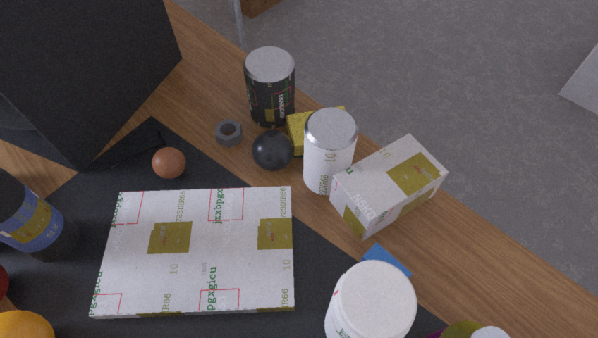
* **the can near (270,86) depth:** 50 cm
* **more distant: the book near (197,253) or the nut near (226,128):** the nut
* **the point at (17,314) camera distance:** 38 cm
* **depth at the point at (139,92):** 60 cm
